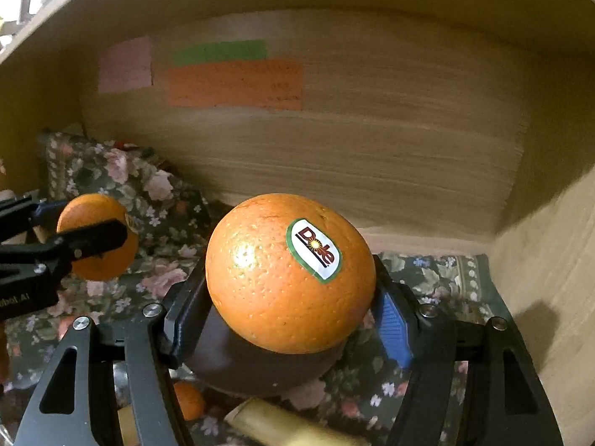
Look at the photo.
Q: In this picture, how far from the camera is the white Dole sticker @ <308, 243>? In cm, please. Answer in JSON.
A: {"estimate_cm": 8.0}
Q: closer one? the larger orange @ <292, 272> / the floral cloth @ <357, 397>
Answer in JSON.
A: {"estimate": "larger orange"}
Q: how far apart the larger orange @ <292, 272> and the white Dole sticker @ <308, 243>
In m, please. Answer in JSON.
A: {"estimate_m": 0.011}
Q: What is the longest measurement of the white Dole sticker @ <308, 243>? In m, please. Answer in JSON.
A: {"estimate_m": 0.021}
